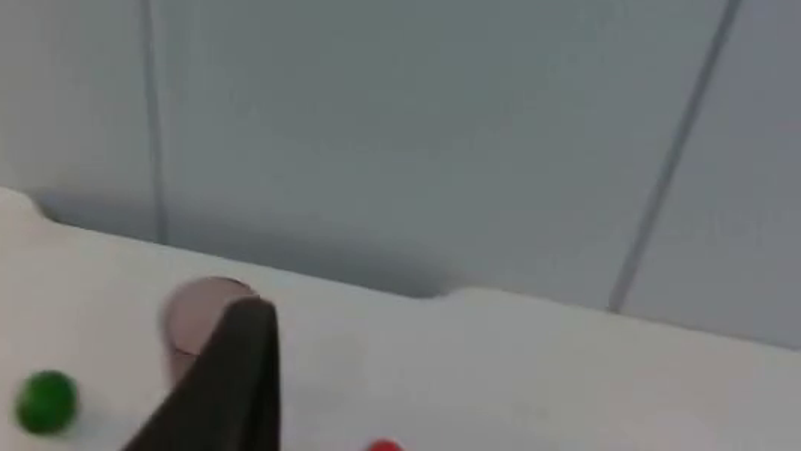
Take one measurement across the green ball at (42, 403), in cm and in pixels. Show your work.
True size ≈ 4.3 cm
Edges: (15, 403), (78, 403)
Size in the image = 78 − 15 = 63 px
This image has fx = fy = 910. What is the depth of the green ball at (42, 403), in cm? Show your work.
Depth = focal length × true size / size in the image = 910 × 4.3 / 63 = 62.1 cm
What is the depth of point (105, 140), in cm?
80.0
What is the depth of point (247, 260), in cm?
84.9
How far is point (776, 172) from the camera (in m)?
0.65
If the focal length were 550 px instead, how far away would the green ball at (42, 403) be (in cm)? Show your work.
Depth = focal length × true size / size in the image = 550 × 4.3 / 63 = 37.5 cm
